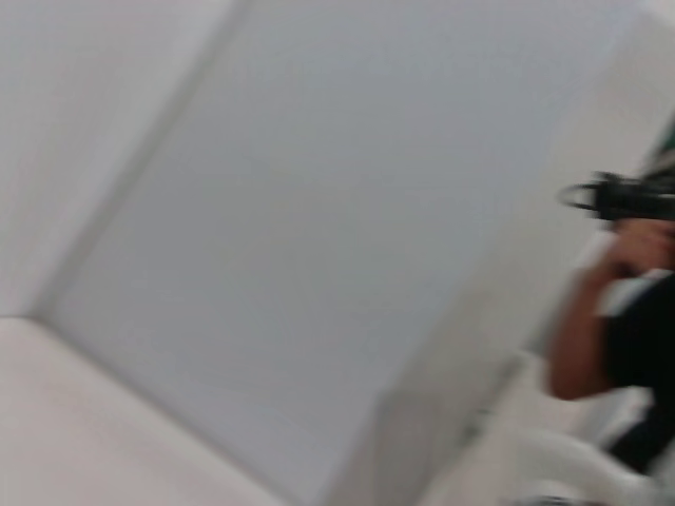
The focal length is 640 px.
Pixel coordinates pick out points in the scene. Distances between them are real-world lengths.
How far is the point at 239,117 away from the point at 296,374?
0.986 feet

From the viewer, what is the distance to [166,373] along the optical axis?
74.0 cm

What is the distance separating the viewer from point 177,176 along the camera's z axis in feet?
2.42

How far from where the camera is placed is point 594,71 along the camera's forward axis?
718 millimetres

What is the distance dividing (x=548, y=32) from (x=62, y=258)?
598 mm

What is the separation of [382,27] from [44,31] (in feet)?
1.16

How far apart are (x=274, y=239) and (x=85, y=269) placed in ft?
0.73

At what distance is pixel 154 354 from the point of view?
74.1 cm

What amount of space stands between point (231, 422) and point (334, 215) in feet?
0.87

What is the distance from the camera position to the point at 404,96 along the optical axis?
2.368 feet

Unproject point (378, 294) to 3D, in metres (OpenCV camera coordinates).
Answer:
(0.054, 0.044, 0.728)

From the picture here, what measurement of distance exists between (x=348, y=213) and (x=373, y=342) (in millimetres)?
150

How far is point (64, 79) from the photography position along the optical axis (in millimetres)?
589

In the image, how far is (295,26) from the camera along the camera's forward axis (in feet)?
2.39

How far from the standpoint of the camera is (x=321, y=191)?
729mm

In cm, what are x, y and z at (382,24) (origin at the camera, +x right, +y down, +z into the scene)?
(5.8, -25.9, 72.4)

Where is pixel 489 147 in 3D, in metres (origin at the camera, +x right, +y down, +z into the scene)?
(0.177, -0.121, 0.716)

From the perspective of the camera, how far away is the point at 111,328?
2.434ft
